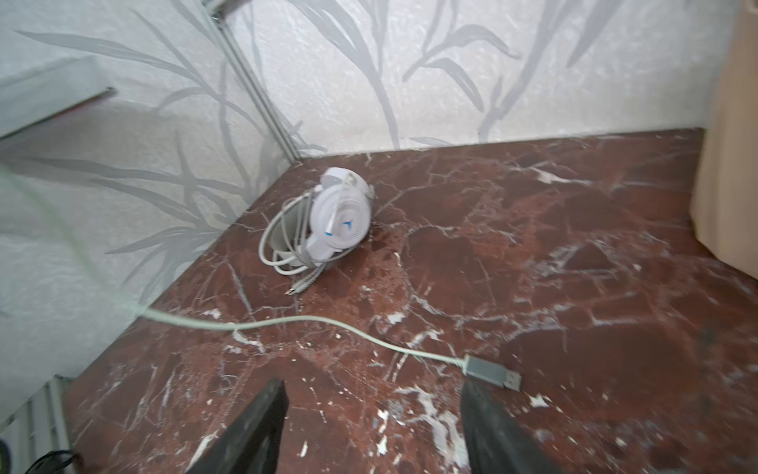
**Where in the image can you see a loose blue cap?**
This image doesn't seem to have a loose blue cap in it.

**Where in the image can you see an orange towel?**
The camera can't see the orange towel from here.

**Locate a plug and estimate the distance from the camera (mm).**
(492, 372), 252 millimetres

